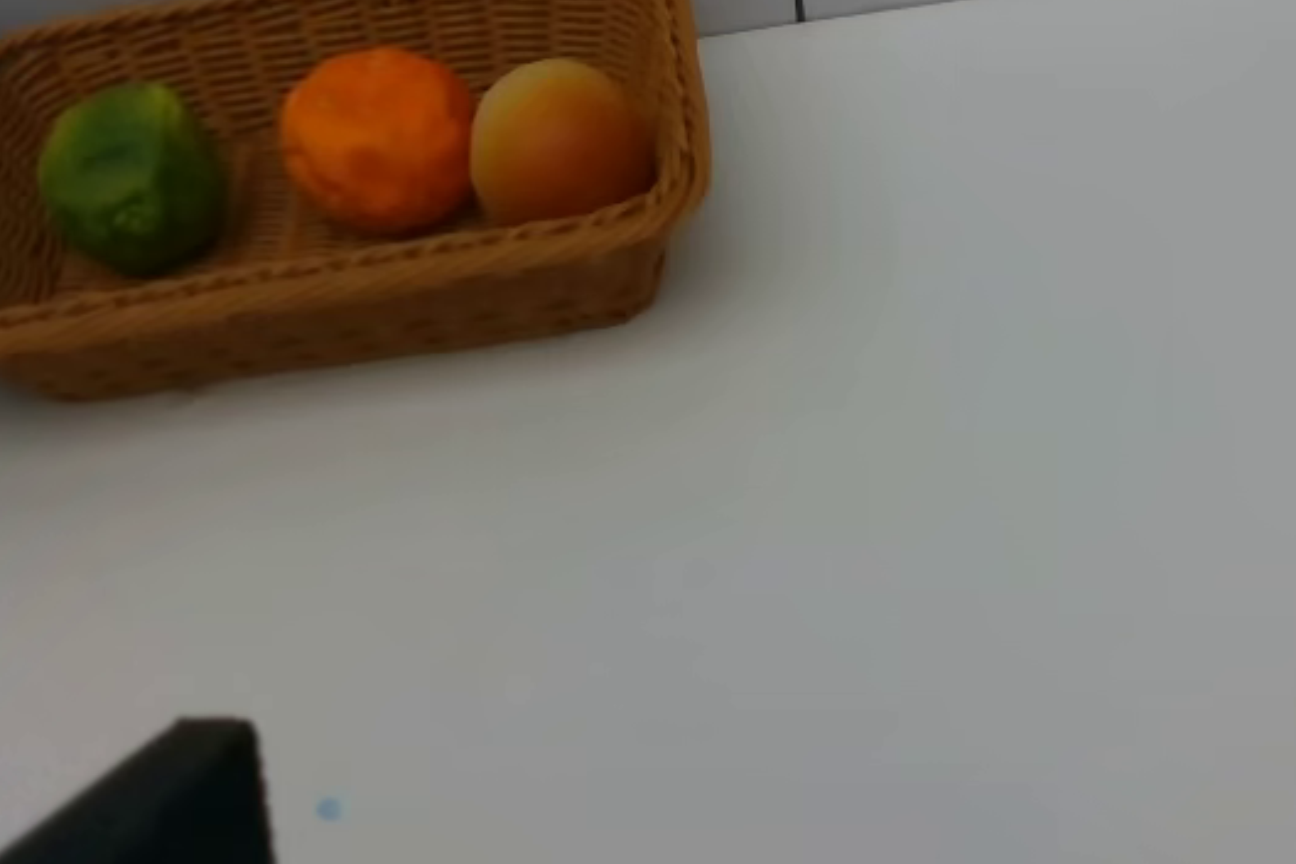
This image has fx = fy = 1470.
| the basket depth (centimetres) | 48.9 |
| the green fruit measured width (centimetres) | 6.3 |
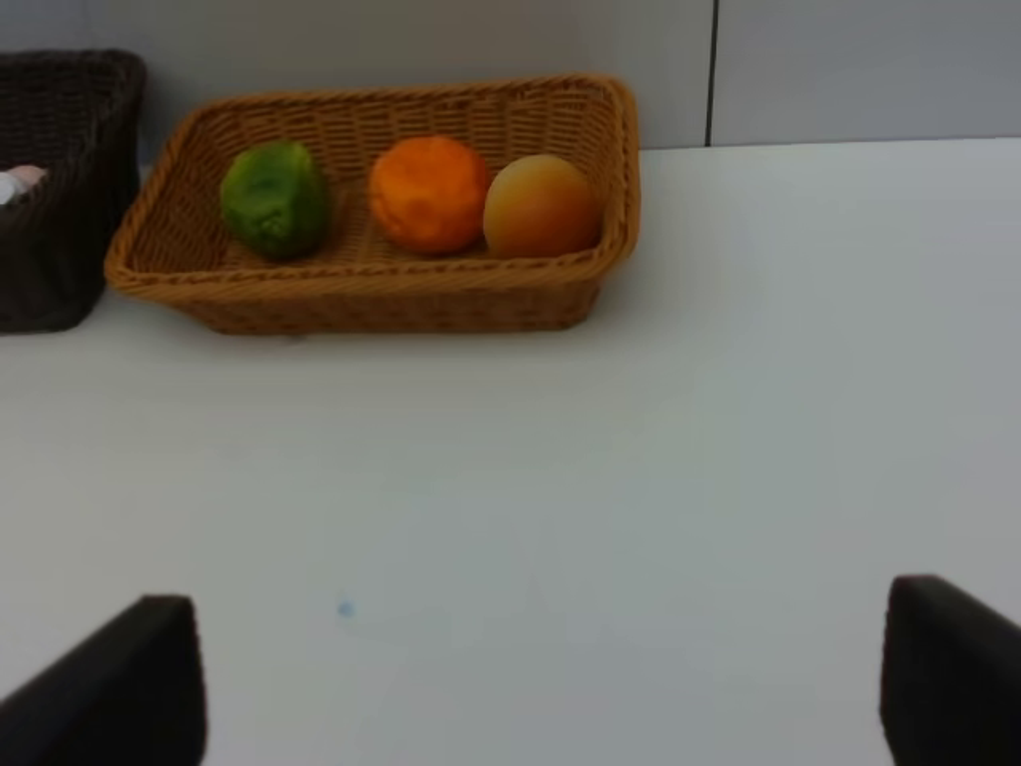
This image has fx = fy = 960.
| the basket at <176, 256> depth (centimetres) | 58.6 |
